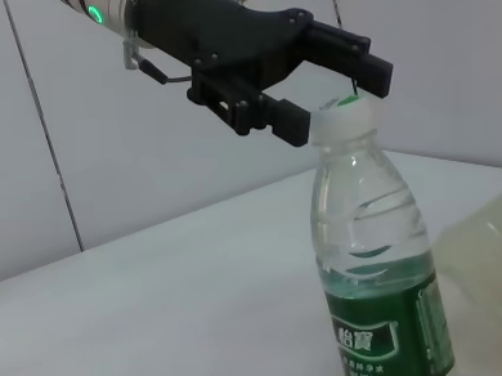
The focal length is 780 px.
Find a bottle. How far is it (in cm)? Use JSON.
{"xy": [372, 249], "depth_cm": 39.5}
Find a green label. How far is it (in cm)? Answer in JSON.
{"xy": [393, 338], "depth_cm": 39.5}
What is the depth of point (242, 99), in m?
0.402
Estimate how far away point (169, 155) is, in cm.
98.4
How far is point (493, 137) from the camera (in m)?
0.853
